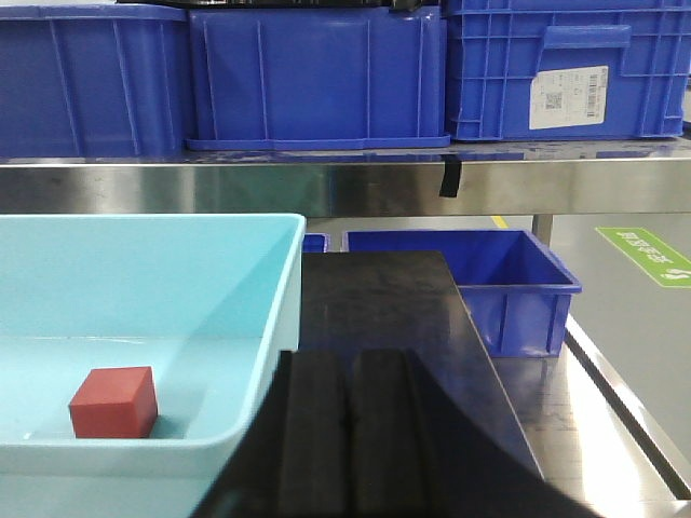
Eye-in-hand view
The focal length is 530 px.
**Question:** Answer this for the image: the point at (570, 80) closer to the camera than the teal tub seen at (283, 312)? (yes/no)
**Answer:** no

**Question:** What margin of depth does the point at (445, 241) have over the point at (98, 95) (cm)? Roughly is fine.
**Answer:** 64 cm

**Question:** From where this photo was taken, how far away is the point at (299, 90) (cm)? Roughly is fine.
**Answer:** 69 cm

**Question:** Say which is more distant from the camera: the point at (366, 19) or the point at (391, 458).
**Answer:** the point at (366, 19)

